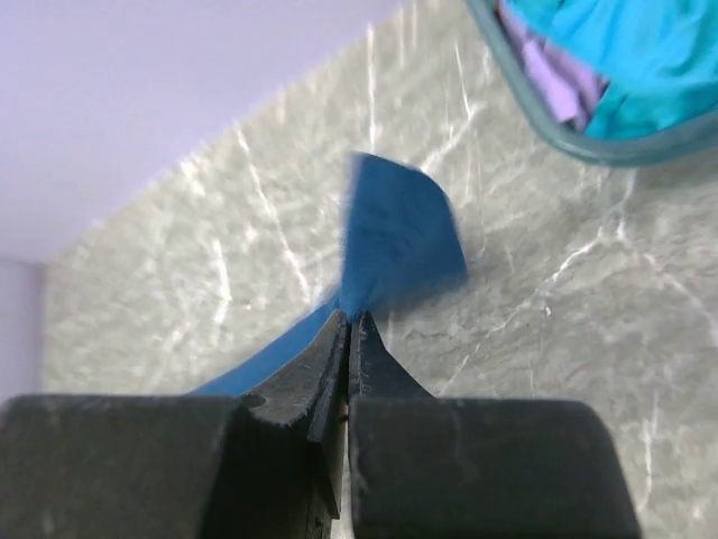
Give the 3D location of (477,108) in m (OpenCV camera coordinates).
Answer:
(0.117, -0.170, 0.470)

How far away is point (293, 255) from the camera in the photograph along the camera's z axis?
0.550 m

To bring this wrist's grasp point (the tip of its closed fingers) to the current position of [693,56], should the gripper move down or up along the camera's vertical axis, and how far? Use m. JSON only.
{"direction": "up", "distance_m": 0.163}

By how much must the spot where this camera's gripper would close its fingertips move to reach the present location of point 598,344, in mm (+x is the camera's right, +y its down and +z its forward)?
(197, 45, 215)

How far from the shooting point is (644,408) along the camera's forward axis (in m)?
0.338

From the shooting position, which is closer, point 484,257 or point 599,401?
point 599,401

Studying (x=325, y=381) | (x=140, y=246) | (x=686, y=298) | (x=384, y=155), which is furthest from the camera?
(x=140, y=246)

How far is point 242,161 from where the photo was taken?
638 mm

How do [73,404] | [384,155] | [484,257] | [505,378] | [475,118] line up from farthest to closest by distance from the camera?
[384,155], [475,118], [484,257], [505,378], [73,404]

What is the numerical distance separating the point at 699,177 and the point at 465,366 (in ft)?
0.824

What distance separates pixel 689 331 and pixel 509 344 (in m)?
0.136

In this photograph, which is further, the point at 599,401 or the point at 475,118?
the point at 475,118

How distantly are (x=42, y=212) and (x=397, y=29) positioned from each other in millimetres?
665

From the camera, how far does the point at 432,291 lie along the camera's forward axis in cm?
44.9

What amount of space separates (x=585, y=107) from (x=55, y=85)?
60.6 centimetres

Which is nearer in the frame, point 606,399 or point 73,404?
point 73,404

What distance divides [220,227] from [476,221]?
0.371 m

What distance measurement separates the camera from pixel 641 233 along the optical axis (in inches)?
14.44

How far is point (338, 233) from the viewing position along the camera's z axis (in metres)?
0.525

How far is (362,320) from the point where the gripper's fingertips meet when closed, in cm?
1.6

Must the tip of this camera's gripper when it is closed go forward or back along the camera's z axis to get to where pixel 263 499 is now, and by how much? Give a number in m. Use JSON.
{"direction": "back", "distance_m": 0.104}

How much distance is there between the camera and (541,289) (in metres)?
0.396

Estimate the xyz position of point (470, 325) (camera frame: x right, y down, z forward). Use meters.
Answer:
(0.097, 0.055, 0.420)

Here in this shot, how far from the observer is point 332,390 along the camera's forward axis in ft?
0.281

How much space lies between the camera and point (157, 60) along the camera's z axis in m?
0.547

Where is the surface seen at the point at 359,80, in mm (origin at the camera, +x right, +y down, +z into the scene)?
(-11, -239, 562)

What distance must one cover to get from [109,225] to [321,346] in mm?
813
